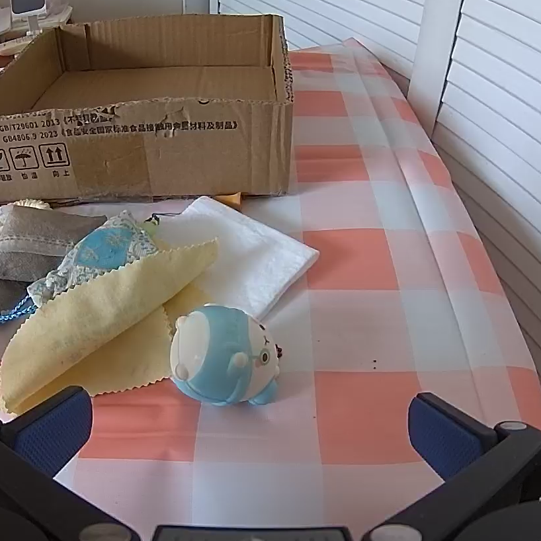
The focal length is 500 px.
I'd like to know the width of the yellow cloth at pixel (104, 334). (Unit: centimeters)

around 5.9 centimeters

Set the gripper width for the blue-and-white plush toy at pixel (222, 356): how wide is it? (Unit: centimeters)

around 5.1 centimeters

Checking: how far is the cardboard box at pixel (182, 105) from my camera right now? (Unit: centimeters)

around 29.8 centimeters

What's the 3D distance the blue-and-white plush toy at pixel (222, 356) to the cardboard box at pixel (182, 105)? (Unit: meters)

around 0.171 meters

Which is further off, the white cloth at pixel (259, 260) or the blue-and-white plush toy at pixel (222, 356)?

the white cloth

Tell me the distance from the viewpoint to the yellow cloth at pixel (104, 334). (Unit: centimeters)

around 23.9 centimeters

